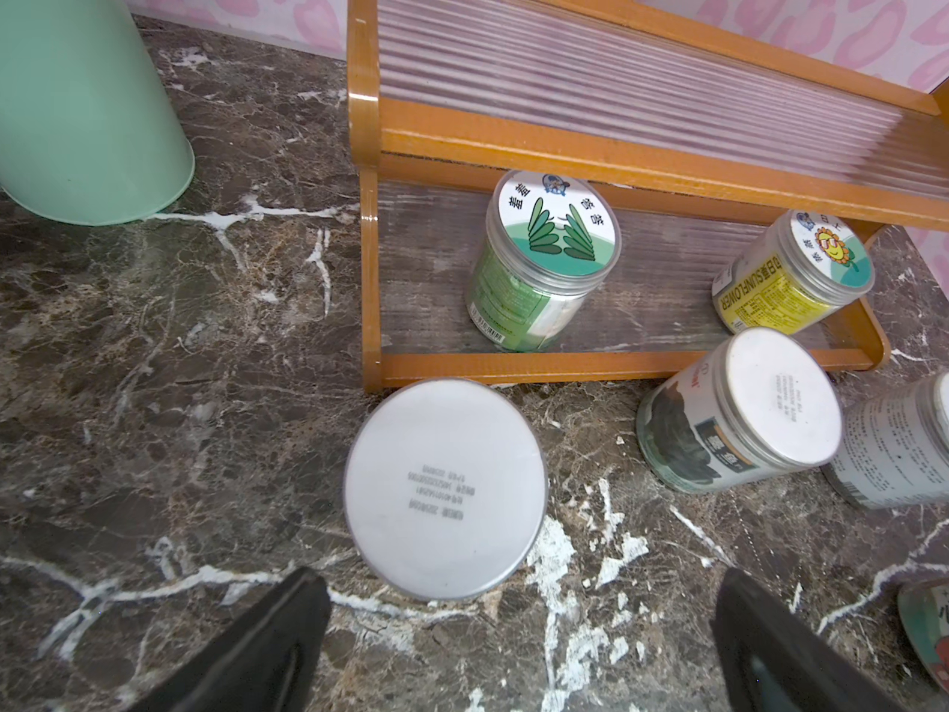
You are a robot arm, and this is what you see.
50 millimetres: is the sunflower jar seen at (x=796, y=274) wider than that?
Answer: yes
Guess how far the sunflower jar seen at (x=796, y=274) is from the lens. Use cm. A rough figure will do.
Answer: approx. 31 centimetres
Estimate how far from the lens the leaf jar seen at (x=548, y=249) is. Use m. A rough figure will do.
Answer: approx. 0.23 metres
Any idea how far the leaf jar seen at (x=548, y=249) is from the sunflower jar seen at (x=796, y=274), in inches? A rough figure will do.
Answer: approx. 8 inches
